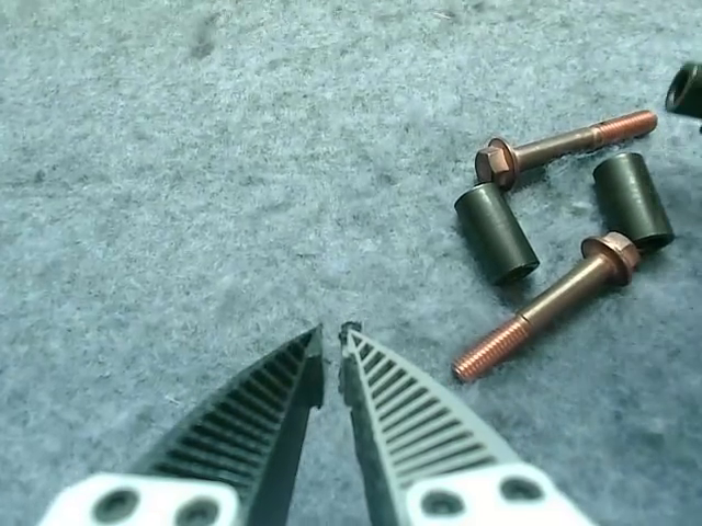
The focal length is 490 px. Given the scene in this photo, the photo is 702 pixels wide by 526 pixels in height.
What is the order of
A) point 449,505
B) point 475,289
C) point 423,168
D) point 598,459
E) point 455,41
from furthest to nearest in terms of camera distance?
point 455,41
point 423,168
point 475,289
point 598,459
point 449,505

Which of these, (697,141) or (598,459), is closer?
(598,459)

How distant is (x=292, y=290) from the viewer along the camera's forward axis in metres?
0.19

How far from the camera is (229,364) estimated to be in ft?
0.58

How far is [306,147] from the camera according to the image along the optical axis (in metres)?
0.21

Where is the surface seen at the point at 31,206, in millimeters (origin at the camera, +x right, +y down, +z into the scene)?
(-136, -24, 211)

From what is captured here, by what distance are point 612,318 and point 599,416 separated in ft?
0.11

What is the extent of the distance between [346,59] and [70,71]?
13.3 centimetres

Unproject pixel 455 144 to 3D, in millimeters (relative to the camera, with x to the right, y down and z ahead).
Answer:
(44, -49, 206)

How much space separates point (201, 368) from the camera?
0.583ft

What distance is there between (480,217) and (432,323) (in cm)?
4.2

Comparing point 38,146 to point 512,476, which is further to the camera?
point 38,146

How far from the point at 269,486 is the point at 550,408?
11.4 centimetres

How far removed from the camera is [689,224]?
185 mm

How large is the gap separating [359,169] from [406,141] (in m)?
0.02

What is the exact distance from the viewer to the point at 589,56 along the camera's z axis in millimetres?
219

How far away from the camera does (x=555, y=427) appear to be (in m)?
0.16

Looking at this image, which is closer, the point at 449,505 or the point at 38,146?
the point at 449,505

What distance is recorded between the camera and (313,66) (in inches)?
8.97

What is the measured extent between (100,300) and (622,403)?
190 mm

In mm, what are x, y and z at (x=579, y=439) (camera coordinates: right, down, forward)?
(73, 57, 159)

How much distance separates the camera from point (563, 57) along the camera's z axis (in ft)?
0.72

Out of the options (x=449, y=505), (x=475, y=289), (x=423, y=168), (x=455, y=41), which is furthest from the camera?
(x=455, y=41)
